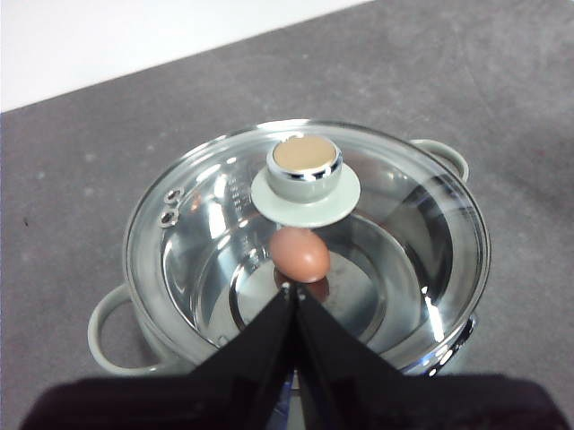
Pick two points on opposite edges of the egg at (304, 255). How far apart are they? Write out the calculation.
True span ≈ 4.2 cm
Opposite edges: (271, 255), (329, 255)
Span in the image = 329 - 271 = 58 px
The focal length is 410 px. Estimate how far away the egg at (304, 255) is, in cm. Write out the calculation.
Distance from the camera = focal length * true span / span in the image = 410 * 4.2 / 58 = 29.7 cm
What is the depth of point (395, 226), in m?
0.35
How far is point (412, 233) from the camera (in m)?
0.34
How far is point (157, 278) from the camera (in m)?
0.27
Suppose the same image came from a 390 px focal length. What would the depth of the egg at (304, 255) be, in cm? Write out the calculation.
Distance from the camera = focal length * true span / span in the image = 390 * 4.2 / 58 = 28.2 cm
